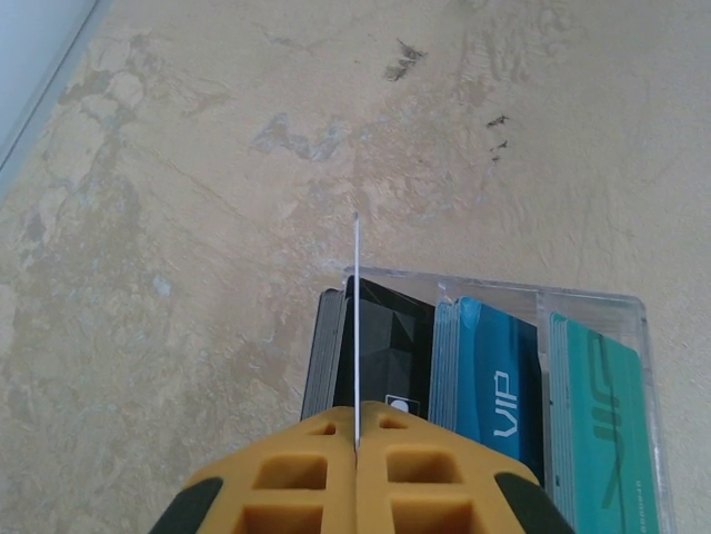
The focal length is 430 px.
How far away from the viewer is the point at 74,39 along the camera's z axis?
1.260 feet

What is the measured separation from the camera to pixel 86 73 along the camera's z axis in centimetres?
34.0

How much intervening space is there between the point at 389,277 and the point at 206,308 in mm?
99

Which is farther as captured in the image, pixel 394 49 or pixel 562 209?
pixel 394 49

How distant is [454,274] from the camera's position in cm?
20.9

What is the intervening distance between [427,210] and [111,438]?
7.74 inches

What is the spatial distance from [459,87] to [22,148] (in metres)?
0.326

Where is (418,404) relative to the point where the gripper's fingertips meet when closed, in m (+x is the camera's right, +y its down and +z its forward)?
(0.021, 0.011, 0.046)

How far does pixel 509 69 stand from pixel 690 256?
13.8cm

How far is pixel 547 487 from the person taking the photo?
0.127 m

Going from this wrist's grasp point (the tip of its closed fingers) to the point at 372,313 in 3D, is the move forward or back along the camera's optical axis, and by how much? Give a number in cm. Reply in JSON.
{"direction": "forward", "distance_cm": 4.7}

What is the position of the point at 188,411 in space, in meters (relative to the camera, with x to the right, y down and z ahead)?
(-0.080, 0.072, 0.211)

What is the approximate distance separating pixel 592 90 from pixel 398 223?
12.9 centimetres

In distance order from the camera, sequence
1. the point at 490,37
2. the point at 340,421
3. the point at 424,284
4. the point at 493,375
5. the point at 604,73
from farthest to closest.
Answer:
1. the point at 490,37
2. the point at 604,73
3. the point at 424,284
4. the point at 493,375
5. the point at 340,421

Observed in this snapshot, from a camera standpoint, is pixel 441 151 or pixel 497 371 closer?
pixel 497 371

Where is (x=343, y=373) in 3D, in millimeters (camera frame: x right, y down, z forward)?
(-2, 32, 126)

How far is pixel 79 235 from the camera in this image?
0.273 meters

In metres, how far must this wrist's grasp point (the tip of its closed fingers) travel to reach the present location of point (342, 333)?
0.039

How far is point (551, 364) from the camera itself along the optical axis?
0.458ft

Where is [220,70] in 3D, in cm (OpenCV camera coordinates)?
(-9.3, -13.7, 30.6)

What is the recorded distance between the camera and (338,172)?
0.247 metres

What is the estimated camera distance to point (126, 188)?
11.03 inches

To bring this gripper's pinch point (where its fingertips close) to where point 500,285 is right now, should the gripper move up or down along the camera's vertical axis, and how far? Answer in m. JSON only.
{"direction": "up", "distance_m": 0.024}

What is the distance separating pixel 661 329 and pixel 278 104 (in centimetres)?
24.2

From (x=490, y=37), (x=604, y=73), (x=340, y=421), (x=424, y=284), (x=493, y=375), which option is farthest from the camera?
(x=490, y=37)

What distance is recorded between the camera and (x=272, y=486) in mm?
71
